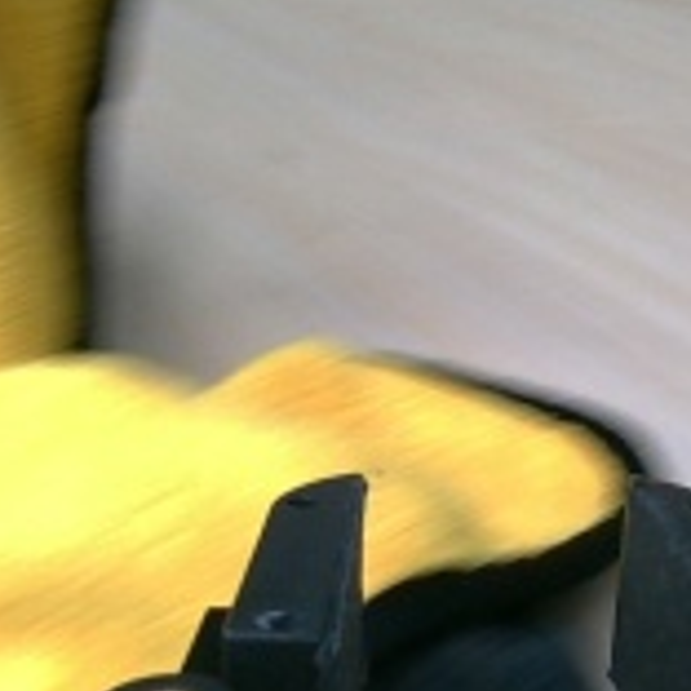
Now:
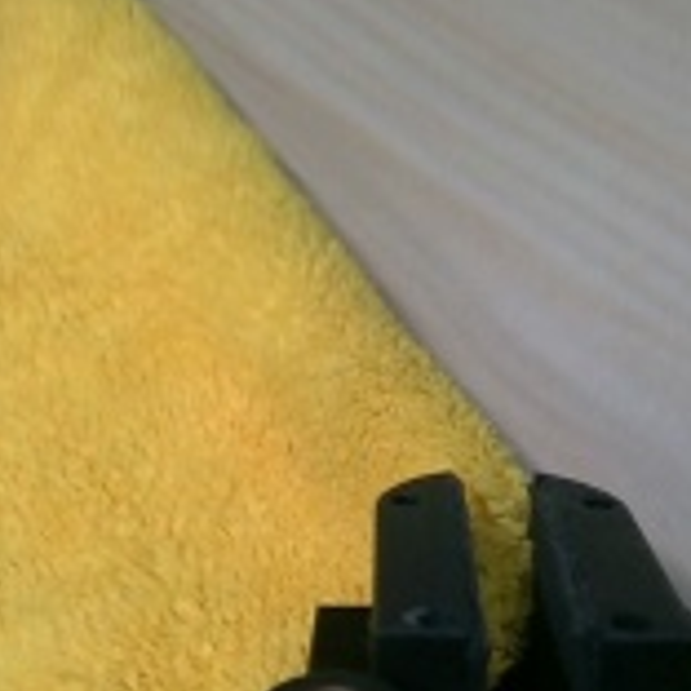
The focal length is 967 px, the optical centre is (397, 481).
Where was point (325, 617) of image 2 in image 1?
on the gripper
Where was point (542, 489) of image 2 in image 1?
on the gripper
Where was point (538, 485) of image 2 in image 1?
on the gripper
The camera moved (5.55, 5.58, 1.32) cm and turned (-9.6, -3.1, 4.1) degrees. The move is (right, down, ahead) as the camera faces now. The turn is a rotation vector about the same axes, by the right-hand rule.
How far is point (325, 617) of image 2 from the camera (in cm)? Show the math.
In image 1: it moves with the camera, so can't triangulate
Estimated depth ≈ 9.1 cm
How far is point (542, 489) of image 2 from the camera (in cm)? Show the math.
In image 1: it moves with the camera, so can't triangulate
Estimated depth ≈ 9.8 cm
